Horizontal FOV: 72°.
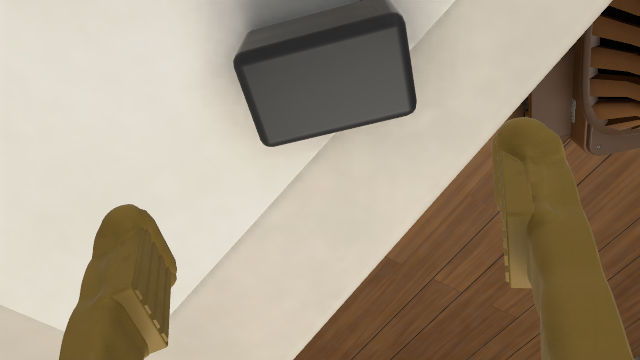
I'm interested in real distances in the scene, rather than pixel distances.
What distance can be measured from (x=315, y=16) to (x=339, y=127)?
0.058 m

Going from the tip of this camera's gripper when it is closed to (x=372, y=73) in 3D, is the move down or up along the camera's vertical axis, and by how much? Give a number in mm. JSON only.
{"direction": "up", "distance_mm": 55}

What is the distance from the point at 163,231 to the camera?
31.0cm

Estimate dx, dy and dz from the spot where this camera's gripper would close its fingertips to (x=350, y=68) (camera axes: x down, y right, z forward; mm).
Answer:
(-57, 13, 63)

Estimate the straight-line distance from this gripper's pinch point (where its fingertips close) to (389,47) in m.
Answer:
0.092

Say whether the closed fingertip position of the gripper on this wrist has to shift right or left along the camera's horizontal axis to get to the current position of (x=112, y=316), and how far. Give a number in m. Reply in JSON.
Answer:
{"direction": "left", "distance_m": 0.047}

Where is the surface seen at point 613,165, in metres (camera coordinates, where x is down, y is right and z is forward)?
(-0.038, 0.769, 1.155)

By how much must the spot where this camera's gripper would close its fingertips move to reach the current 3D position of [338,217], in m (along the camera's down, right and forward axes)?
(0.020, 0.013, 0.175)

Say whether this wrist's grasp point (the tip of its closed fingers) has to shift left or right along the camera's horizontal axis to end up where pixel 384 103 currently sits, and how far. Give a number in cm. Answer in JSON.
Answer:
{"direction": "right", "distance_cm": 3.0}

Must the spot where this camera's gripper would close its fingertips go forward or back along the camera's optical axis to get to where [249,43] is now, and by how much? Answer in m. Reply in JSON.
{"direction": "forward", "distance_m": 0.072}

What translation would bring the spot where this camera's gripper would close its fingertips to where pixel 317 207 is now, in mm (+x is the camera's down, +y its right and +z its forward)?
(12, -2, 170)

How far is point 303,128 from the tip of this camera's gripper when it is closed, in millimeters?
85

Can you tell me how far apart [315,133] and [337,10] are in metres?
0.063

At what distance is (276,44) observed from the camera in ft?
0.643

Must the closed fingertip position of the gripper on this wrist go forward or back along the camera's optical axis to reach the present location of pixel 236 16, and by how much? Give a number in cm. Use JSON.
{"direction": "forward", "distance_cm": 9.8}

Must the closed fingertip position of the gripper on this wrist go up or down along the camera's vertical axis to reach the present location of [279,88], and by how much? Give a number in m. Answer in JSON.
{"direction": "up", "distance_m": 0.049}

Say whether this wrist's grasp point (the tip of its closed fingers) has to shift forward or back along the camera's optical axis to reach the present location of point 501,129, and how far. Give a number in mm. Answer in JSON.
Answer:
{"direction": "back", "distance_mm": 20}

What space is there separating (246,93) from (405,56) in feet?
0.244

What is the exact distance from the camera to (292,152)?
0.278 meters

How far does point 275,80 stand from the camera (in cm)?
20.1
